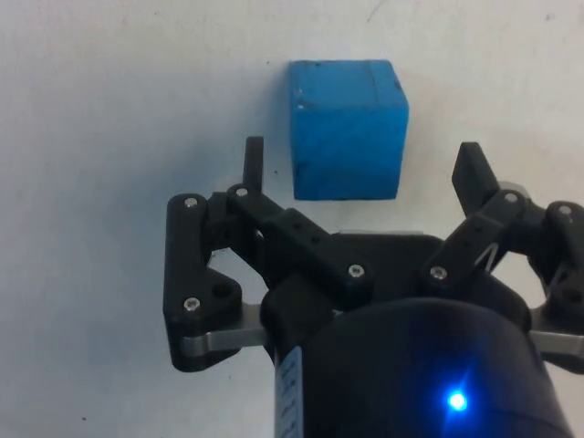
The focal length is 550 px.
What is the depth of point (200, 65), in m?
0.27
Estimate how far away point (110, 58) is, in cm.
26.9
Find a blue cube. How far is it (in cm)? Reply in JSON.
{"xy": [349, 109], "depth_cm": 23.4}
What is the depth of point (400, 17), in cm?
26.2
